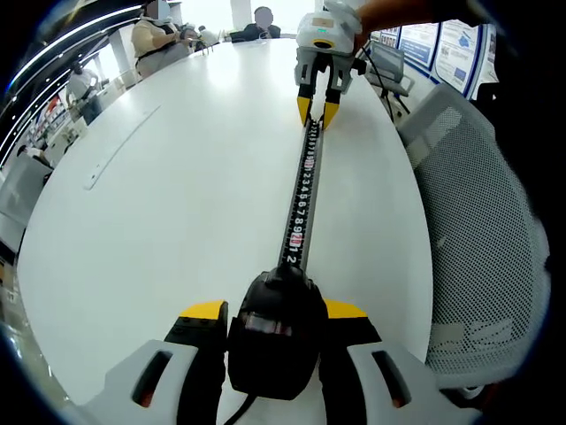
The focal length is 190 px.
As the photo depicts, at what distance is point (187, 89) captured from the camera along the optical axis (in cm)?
42.2

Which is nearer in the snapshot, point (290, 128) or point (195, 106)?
point (290, 128)

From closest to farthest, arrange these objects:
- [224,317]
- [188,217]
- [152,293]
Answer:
[224,317] → [152,293] → [188,217]

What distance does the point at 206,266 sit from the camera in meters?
0.174

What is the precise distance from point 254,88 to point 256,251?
0.407 metres

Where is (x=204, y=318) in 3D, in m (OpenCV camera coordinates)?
(-0.039, 0.054, 0.082)

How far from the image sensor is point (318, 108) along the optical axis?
320mm

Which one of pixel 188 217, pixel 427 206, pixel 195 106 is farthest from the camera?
pixel 195 106

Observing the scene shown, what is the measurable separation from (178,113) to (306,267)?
0.419m

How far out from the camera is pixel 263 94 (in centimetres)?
36.1

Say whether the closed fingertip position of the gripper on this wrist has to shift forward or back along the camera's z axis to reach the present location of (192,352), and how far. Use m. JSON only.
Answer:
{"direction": "back", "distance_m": 0.061}

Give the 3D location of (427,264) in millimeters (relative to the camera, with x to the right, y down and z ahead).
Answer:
(182, 60, 172)

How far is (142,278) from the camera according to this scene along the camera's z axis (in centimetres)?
16.1

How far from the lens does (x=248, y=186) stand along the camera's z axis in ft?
0.734

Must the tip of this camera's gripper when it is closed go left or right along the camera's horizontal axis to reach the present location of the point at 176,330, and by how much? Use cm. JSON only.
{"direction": "left", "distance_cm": 5.3}

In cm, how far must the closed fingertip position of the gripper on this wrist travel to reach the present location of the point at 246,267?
7.0

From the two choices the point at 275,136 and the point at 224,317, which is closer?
the point at 224,317

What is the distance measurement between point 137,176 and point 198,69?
0.650 metres

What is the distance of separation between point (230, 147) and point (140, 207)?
0.161m

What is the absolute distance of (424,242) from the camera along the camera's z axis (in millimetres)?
185

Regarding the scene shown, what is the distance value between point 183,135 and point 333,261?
318mm

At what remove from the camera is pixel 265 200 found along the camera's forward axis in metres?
0.213

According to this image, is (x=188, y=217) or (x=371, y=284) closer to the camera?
(x=371, y=284)

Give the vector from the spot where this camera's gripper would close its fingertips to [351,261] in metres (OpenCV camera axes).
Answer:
(0.070, -0.011, 0.063)

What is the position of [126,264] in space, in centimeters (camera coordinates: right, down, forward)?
(-18.9, 6.0, 16.8)

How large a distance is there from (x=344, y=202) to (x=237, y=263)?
0.139 meters

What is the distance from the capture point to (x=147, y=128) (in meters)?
0.322
